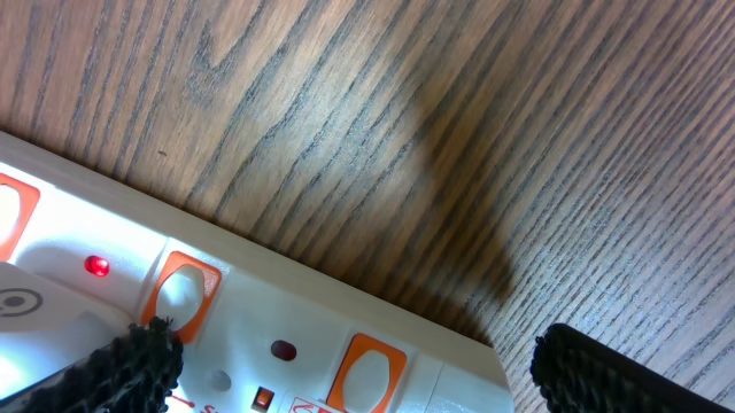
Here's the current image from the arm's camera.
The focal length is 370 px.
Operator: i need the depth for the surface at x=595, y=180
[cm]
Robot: 10.1
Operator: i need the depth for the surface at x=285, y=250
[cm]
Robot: 11.7
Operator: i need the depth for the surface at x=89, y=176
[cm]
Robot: 11.2
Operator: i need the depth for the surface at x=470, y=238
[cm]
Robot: 10.9
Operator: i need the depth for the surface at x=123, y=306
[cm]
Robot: 9.7
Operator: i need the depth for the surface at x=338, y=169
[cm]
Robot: 10.8
